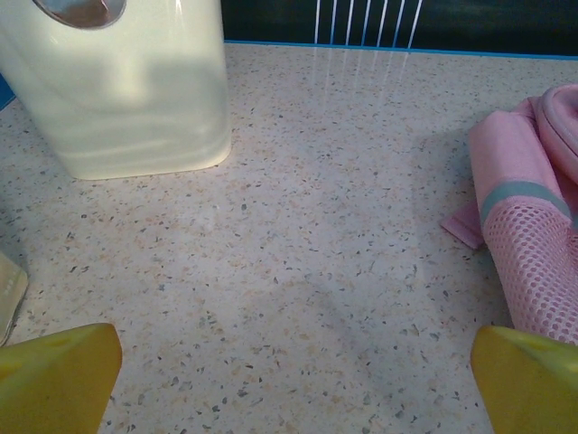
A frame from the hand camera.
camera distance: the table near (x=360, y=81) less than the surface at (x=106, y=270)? No.
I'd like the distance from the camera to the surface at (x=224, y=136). About 253 millimetres.
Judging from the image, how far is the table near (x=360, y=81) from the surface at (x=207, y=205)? About 206 millimetres.
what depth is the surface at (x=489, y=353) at About 85 millimetres.
